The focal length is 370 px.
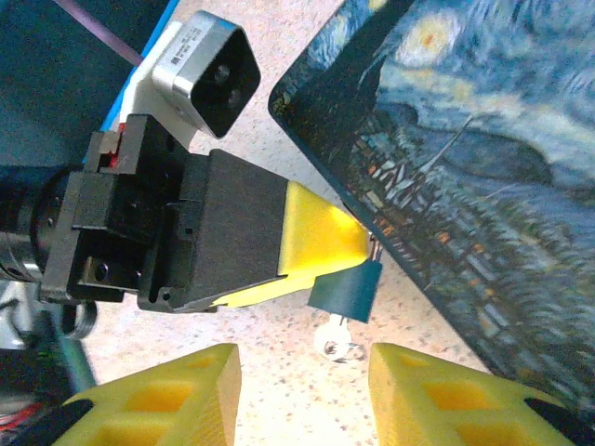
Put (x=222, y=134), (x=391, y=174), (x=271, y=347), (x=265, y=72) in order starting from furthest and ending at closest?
(x=265, y=72) → (x=271, y=347) → (x=222, y=134) → (x=391, y=174)

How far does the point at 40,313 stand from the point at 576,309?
538mm

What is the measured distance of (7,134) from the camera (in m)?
0.556

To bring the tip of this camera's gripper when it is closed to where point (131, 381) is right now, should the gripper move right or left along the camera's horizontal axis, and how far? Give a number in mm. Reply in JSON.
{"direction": "left", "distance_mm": 35}

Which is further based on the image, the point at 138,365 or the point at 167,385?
the point at 138,365

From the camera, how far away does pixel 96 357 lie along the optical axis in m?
0.353

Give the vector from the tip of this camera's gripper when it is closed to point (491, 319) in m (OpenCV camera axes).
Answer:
(0.050, -0.010, 0.003)

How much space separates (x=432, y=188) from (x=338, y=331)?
0.109 meters

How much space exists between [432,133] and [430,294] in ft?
0.173

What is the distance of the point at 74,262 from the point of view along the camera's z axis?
11.4 cm

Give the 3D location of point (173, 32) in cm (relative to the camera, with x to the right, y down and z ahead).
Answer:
(-5.5, -8.4, 15.7)

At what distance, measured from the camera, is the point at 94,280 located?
0.390 feet

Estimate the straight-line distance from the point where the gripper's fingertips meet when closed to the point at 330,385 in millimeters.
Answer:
110

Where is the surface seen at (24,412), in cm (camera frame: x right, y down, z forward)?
(-27.5, 18.6, 36.2)

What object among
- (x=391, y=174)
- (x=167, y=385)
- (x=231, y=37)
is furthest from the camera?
(x=231, y=37)

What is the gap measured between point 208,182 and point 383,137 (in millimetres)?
67

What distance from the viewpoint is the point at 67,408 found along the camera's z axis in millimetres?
63

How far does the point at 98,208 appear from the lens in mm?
116

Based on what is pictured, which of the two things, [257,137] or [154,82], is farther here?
[257,137]

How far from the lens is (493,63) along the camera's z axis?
0.370 feet

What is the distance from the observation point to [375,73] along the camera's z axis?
0.465 feet

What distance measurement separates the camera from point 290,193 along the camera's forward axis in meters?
0.132

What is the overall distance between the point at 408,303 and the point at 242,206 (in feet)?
0.324

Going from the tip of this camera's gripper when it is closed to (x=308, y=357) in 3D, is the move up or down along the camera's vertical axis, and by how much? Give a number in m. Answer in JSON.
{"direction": "down", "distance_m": 0.039}

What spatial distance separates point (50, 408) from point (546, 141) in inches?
17.83

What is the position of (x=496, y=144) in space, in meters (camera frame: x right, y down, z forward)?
(0.058, -0.024, 0.106)

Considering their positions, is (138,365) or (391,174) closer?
(391,174)
